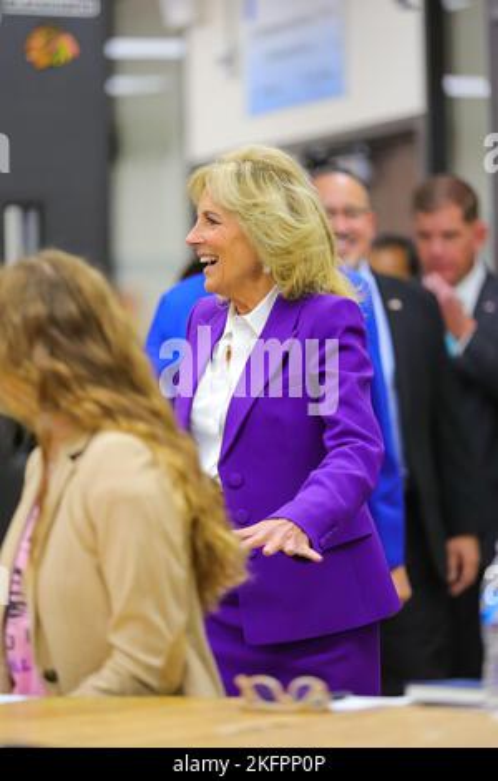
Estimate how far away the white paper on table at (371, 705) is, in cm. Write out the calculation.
Edges: (330, 704), (411, 701)
Actual span ≈ 10.5 cm
Span in the image = √((411 − 330)² + (704 − 701)²) = 81 px
Focal length ≈ 2970 px
Depth = focal length × actual span / span in the image = 2970 × 10.5 / 81 = 385.0 cm
